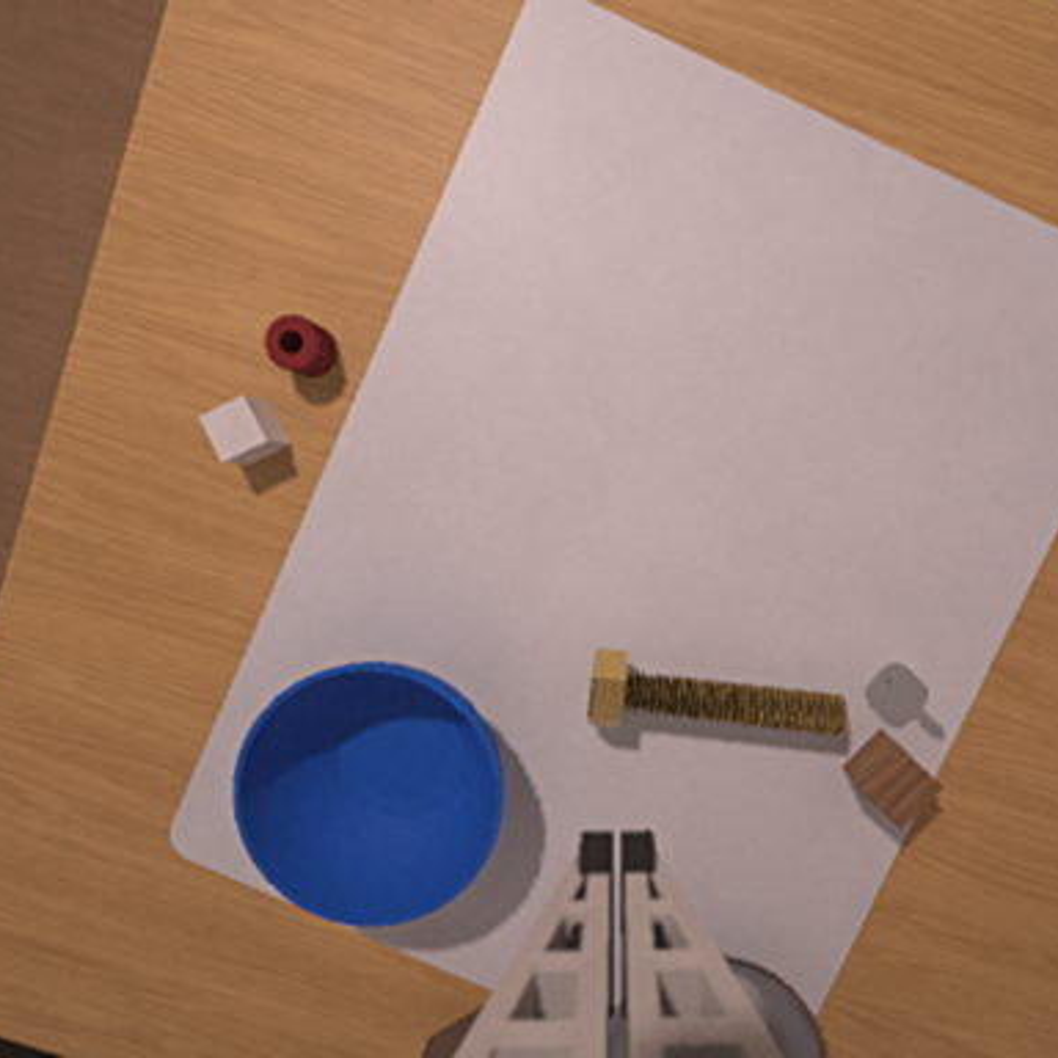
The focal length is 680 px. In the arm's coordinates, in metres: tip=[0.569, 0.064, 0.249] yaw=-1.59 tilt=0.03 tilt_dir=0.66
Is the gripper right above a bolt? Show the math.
Bolt: pixel (709, 701)
Where the gripper would land: (623, 615)
Error right in the image ≈ 0.039 m
Error up in the image ≈ -0.034 m
Image right, in the arm's axes = (cos(yaw), sin(yaw)) = (cos(-1.59), sin(-1.59)) = (-0.019, -1.000)
Image up, in the arm's axes = (-sin(yaw), cos(yaw)) = (1.000, -0.019)
Move = error right · image right + error up · image up = 0.039 · (-0.019, -1.000) + (-0.034) · (1.000, -0.019) = (-0.035, -0.038) m
Target = tip + move = (0.569, 0.064) + (-0.035, -0.038) = (0.534, 0.026) m
Length of the move = √((-0.035)² + (-0.038)²) = 0.052 m
Lined up (within 0.02 m)? 0.052 ≥ 0.02, so no
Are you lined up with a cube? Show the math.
Cube: pixel (243, 431)
Where the gripper would land: (623, 615)
Error right in the image ≈ -0.166 m
Error up in the image ≈ 0.085 m
Image right, in the arm's axes = (cos(yaw), sin(yaw)) = (cos(-1.59), sin(-1.59)) = (-0.019, -1.000)
Image up, in the arm's axes = (-sin(yaw), cos(yaw)) = (1.000, -0.019)
Move = error right · image right + error up · image up = -0.166 · (-0.019, -1.000) + 0.085 · (1.000, -0.019) = (0.088, 0.164) m
Target = tip + move = (0.569, 0.064) + (0.088, 0.164) = (0.657, 0.228) m
Length of the move = √(0.088² + 0.164²) = 0.186 m
Lined up (within 0.02 m)? 0.186 ≥ 0.02, so no
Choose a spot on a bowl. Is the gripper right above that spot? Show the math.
Bowl: pixel (370, 794)
Where the gripper would land: (623, 615)
Error right in the image ≈ -0.120 m
Error up in the image ≈ -0.085 m
Image right, in the arm's axes = (cos(yaw), sin(yaw)) = (cos(-1.59), sin(-1.59)) = (-0.019, -1.000)
Image up, in the arm's axes = (-sin(yaw), cos(yaw)) = (1.000, -0.019)
Move = error right · image right + error up · image up = -0.120 · (-0.019, -1.000) + (-0.085) · (1.000, -0.019) = (-0.083, 0.122) m
Target = tip + move = (0.569, 0.064) + (-0.083, 0.122) = (0.486, 0.186) m
Length of the move = √((-0.083)² + 0.122²) = 0.148 m
Lined up (within 0.02 m)? 0.148 ≥ 0.02, so no
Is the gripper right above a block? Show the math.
Block: pixel (891, 778)
Where the gripper would land: (623, 615)
Error right in the image ≈ 0.119 m
Error up in the image ≈ -0.068 m
Image right, in the arm's axes = (cos(yaw), sin(yaw)) = (cos(-1.59), sin(-1.59)) = (-0.019, -1.000)
Image up, in the arm's axes = (-sin(yaw), cos(yaw)) = (1.000, -0.019)
Move = error right · image right + error up · image up = 0.119 · (-0.019, -1.000) + (-0.068) · (1.000, -0.019) = (-0.070, -0.118) m
Target = tip + move = (0.569, 0.064) + (-0.070, -0.118) = (0.499, -0.054) m
Length of the move = √((-0.070)² + (-0.118)²) = 0.137 m
Lined up (within 0.02 m)? 0.137 ≥ 0.02, so no
